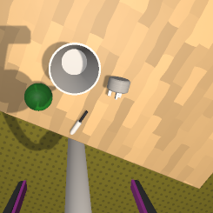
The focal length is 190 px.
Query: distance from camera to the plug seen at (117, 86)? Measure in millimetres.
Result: 370 mm.
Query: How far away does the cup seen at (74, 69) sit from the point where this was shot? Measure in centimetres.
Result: The cup seen at (74, 69) sits about 38.1 cm away.
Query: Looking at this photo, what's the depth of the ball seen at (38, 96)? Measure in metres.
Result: Depth: 0.336 m.
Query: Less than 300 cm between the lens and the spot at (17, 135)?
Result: Yes.
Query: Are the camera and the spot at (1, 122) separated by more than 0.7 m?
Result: Yes.
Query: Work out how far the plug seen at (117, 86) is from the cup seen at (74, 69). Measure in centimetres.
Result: That's roughly 9.5 cm.
